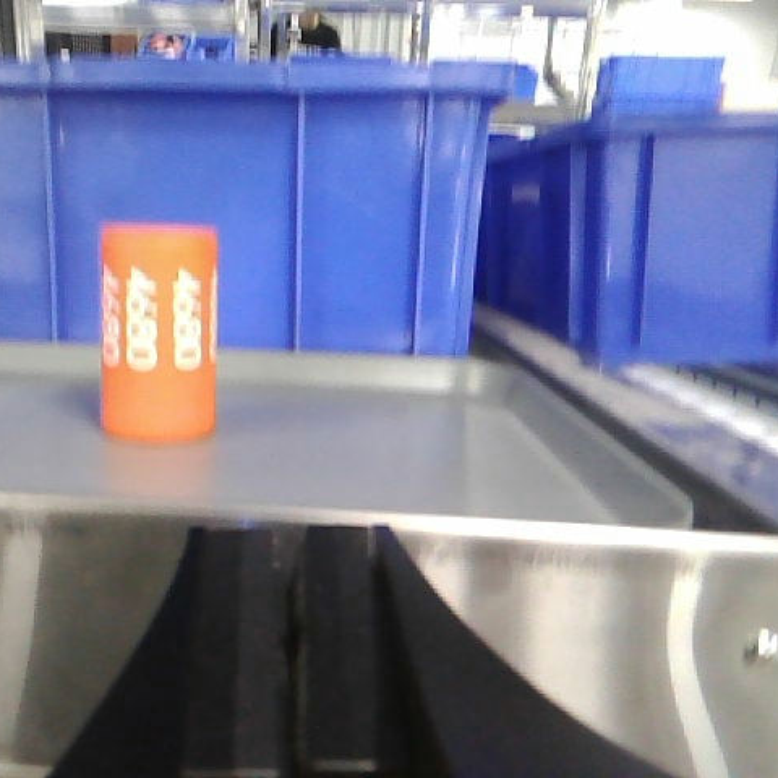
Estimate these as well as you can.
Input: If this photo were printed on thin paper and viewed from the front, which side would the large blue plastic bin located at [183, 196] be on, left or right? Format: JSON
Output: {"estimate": "left"}
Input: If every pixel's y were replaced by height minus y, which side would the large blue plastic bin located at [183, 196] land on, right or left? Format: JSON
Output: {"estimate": "left"}
